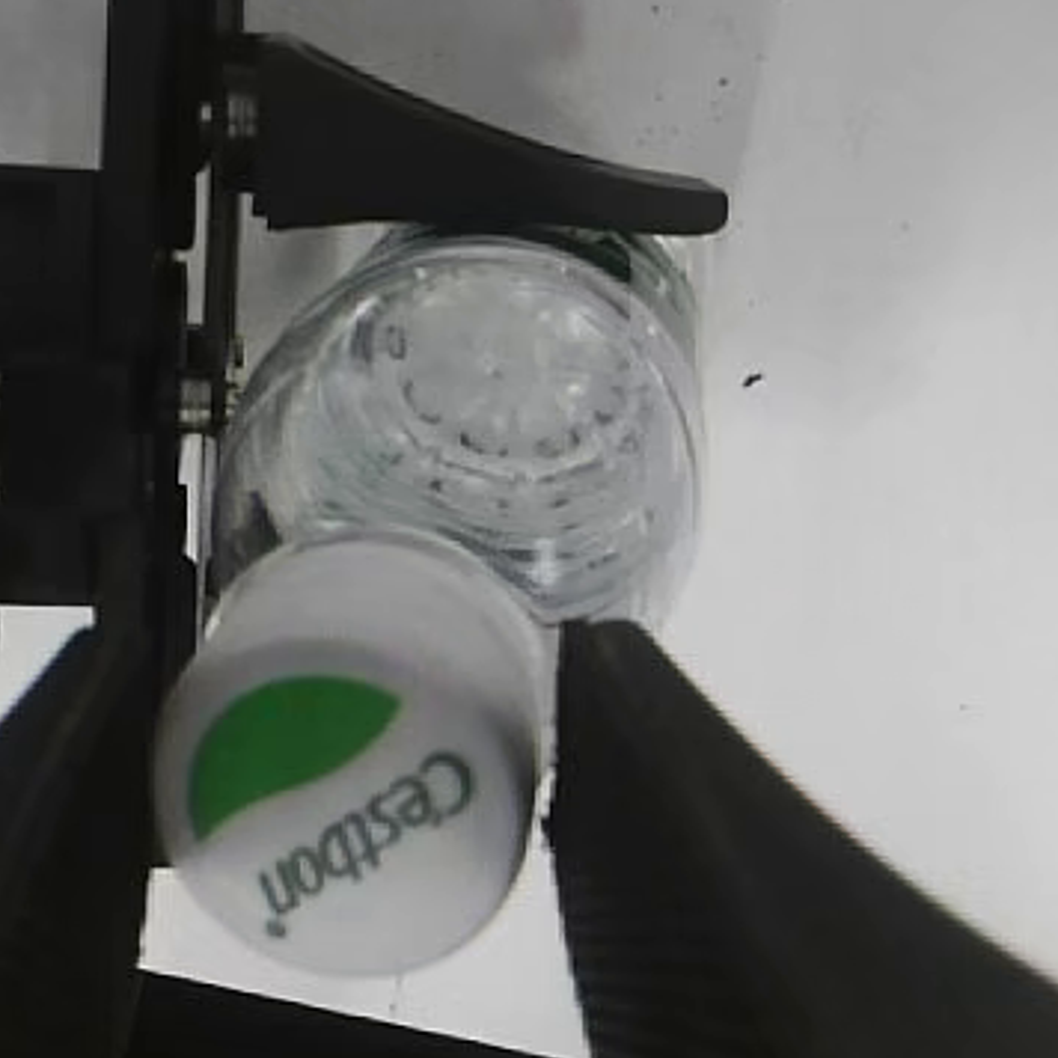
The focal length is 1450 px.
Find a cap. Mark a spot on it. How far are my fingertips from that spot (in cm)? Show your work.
Where the fingertips would meet: pixel (359, 732), depth ≈ 12.1 cm
Cap: pixel (352, 794), depth ≈ 11.3 cm
Forward = object depth - fingertip depth = 11.3 - 12.1 = -0.8 cm
Right of the fingertips ≈ 0.0 cm
Down from the fingertips ≈ 0.3 cm
Straight-line distance = sqrt(forward^2 + right^2 + down^2) = sqrt((-0.8)^2 + 0.0^2 + 0.3^2) = 0.9 cm
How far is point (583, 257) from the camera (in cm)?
19.1
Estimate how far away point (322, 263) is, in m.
0.28
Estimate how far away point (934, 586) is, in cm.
27.7
